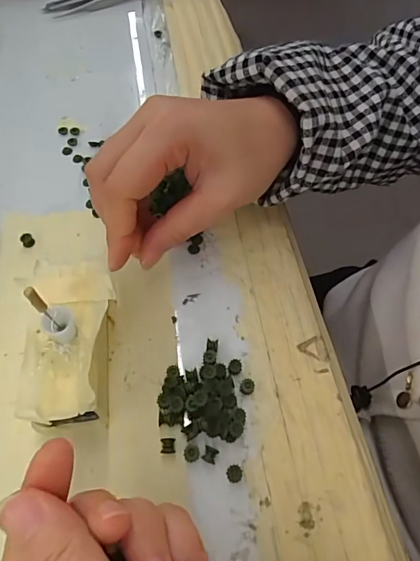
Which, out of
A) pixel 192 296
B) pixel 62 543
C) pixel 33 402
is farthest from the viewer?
pixel 192 296

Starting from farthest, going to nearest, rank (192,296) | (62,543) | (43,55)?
(43,55)
(192,296)
(62,543)

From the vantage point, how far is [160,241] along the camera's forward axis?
9.68 inches

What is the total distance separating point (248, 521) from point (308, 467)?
38mm

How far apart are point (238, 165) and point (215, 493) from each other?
16.2 cm

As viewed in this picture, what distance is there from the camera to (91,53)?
1.254ft

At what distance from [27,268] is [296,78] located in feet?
0.640

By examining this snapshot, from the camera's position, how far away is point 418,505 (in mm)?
289

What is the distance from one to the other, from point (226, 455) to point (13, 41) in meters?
0.386

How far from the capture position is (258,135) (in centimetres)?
23.2

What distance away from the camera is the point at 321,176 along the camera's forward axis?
0.257 m

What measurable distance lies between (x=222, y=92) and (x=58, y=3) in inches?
10.32

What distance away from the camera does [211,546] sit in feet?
0.710

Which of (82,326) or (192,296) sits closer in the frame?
(82,326)

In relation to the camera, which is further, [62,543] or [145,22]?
[145,22]

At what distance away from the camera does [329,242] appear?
0.544 m

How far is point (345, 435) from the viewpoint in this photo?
0.240 m

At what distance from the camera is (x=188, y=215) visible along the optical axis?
0.782ft

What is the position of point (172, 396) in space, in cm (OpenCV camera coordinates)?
(-1.9, 5.8, 23.5)

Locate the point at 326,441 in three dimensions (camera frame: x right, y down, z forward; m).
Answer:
(0.060, 0.081, 0.238)

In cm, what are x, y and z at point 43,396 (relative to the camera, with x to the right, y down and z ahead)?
(-7.6, 5.2, 21.3)

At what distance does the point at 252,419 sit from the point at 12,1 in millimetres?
447
